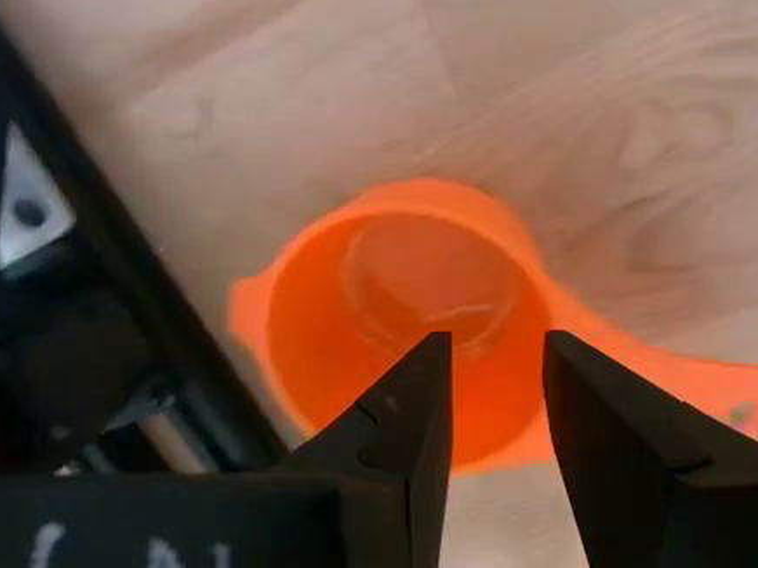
How far to go forward till I'm level with the orange cup seen at (405, 315)? Round it. Don't use digits.
Seven centimetres.

Could you tell me how far to the left or right the orange cup seen at (405, 315) is from the fingers? Round it. Don't use digits.
Two centimetres left.

